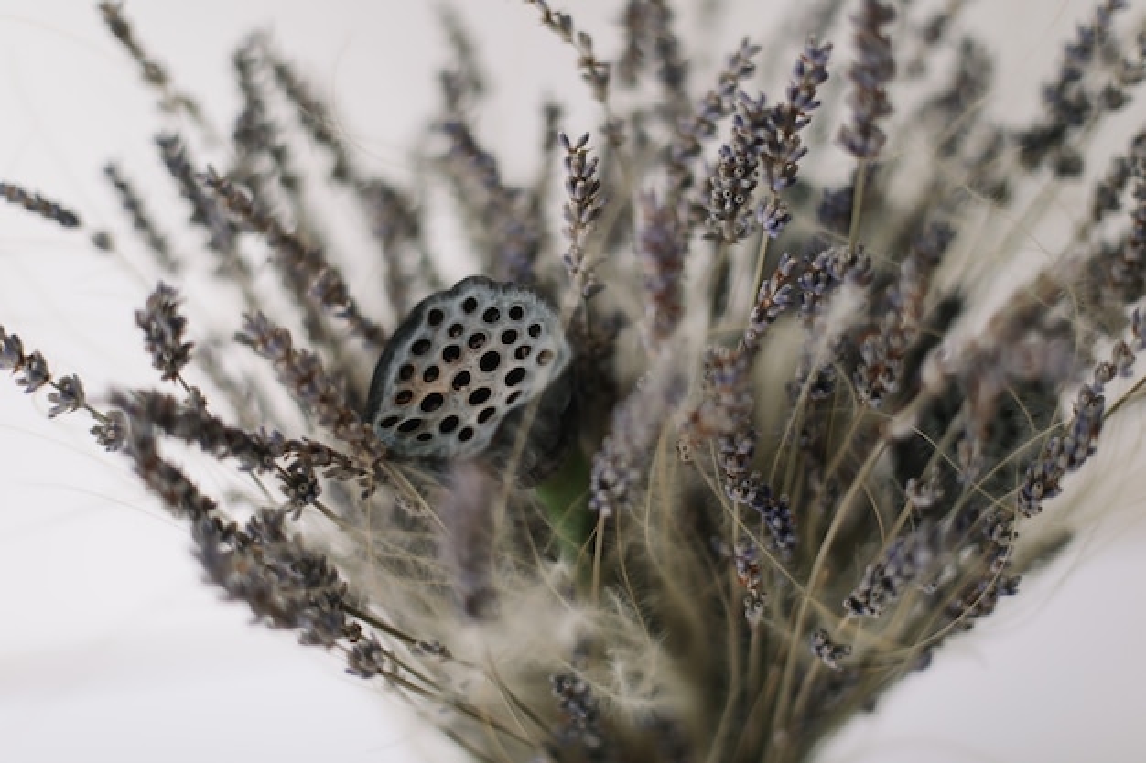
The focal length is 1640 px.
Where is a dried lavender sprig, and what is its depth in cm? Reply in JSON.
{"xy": [899, 317], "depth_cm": 47.7}
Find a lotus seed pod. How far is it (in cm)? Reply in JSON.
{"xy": [475, 379], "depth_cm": 51.6}
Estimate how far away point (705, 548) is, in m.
0.575
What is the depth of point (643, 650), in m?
0.563
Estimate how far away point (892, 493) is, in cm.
56.6
